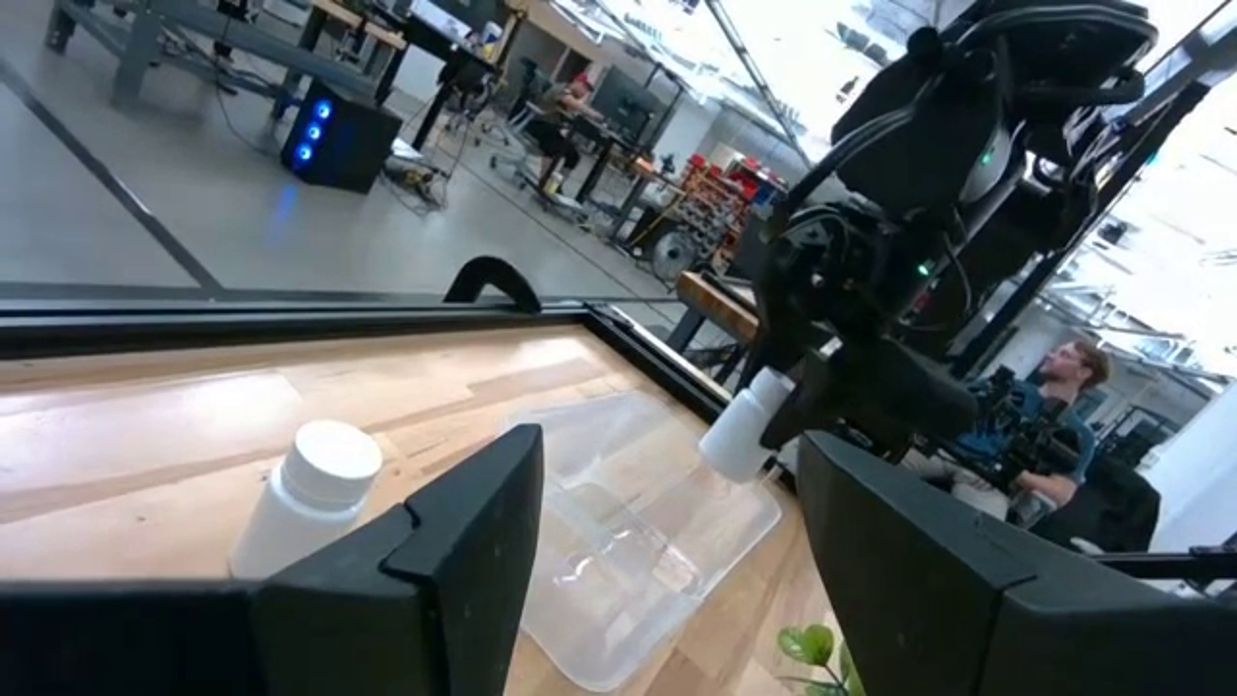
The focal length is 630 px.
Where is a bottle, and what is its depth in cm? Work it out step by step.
Position in the image: (731, 451)
Edges: (718, 470), (789, 381)
Span in pixels = sqrt((789 - 718)**2 + (470 - 381)**2) = 114 px
Actual span ~ 7.2 cm
Distance = focal length * actual span / span in pixels = 630 * 7.2 / 114 = 39.8 cm
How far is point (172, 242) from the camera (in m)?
2.124
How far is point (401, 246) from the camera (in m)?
3.206
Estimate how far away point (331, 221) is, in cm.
300.9
